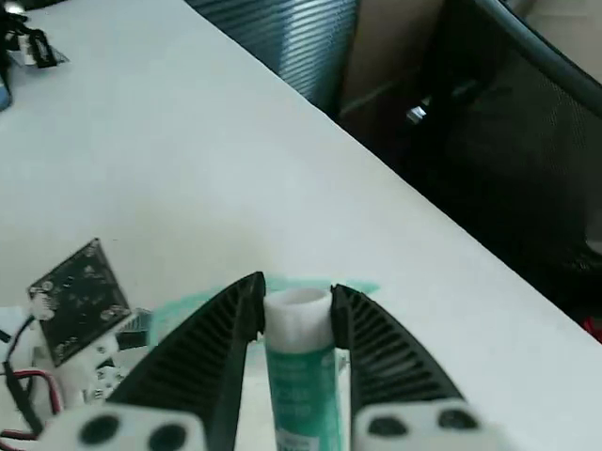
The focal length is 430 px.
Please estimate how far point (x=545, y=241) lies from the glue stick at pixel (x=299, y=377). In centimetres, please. 62.2 centimetres.
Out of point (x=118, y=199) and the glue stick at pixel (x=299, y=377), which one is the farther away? Point (x=118, y=199).
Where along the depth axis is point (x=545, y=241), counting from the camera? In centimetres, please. 63.1 centimetres.
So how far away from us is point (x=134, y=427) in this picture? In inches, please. 2.9 inches.
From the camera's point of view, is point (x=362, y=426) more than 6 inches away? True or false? False.
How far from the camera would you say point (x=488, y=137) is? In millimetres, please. 628 millimetres.
